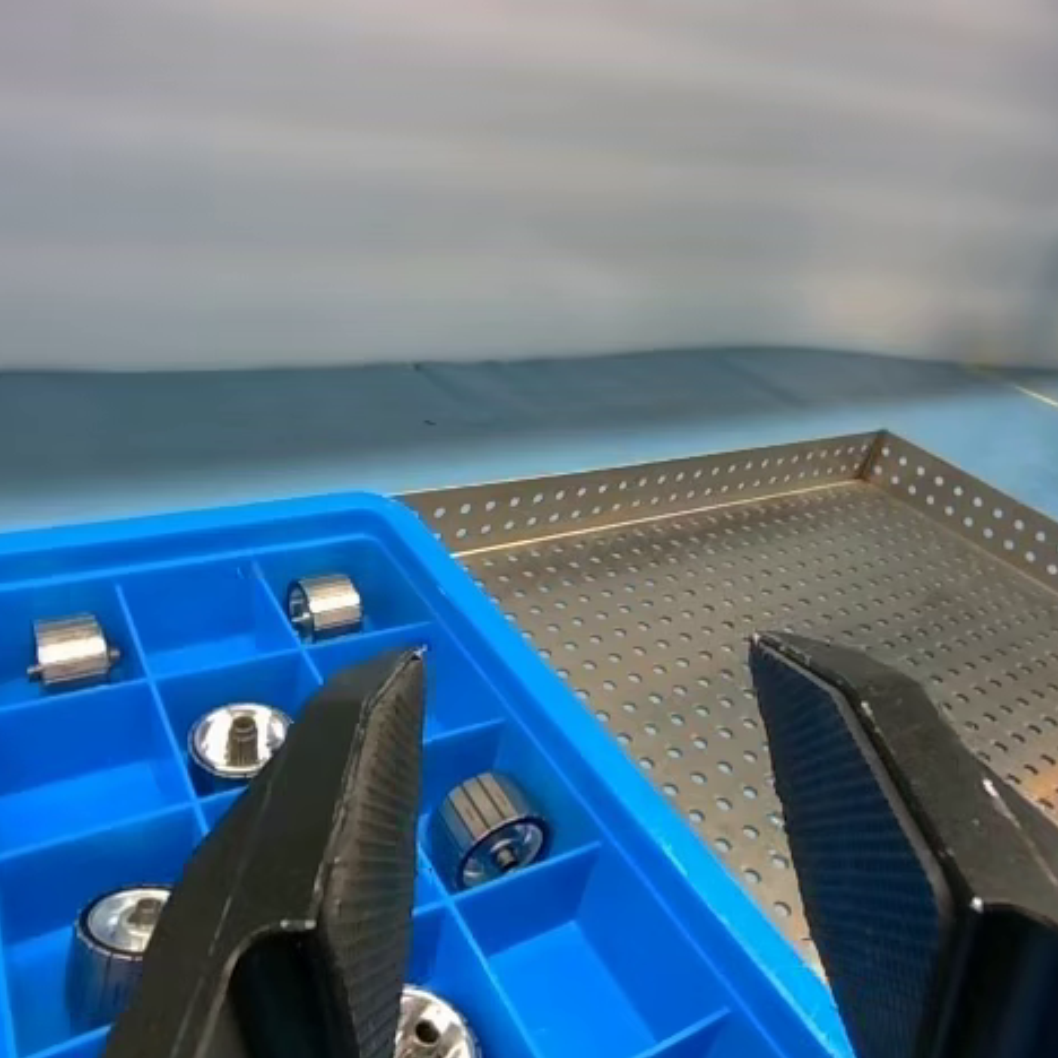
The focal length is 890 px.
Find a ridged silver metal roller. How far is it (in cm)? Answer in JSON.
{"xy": [326, 604], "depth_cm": 36.1}
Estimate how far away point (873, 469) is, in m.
0.654
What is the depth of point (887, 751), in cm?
7.5
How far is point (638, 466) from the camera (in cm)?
52.9
